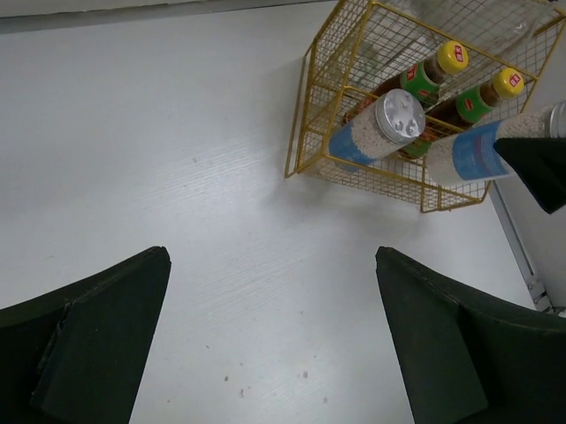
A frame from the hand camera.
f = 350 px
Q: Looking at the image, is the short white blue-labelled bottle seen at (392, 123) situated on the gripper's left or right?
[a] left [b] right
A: [b] right
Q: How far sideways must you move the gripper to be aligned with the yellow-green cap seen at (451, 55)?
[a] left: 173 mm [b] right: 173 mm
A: [b] right: 173 mm
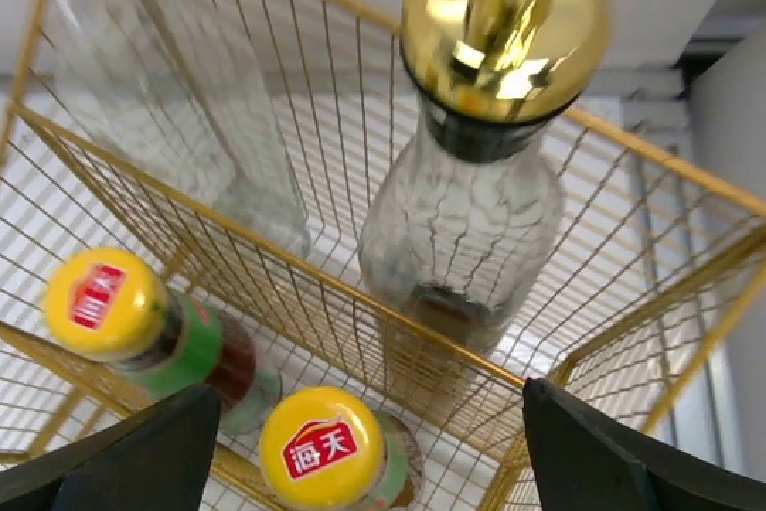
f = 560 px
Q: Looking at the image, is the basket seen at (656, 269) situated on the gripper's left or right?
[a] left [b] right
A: [b] right
